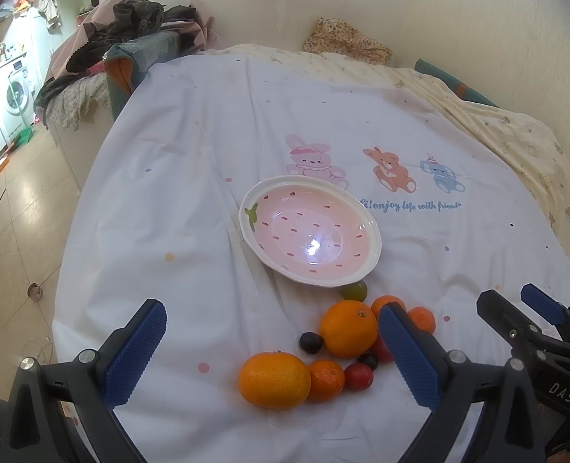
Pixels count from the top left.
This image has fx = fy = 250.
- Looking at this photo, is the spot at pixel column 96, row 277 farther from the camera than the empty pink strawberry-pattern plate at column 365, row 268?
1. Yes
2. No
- 2
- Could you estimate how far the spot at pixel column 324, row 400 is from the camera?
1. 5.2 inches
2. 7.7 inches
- 2
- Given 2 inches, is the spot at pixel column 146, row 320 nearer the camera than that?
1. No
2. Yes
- 1
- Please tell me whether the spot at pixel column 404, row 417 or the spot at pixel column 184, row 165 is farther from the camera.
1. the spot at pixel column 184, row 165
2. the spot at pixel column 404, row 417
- 1
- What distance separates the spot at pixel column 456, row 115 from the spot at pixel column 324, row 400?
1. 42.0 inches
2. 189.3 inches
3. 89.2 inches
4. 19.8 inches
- 1
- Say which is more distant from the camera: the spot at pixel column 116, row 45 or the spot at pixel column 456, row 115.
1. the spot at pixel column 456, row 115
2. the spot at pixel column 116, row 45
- 1
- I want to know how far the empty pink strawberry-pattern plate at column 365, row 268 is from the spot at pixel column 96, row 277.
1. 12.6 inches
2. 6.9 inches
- 1
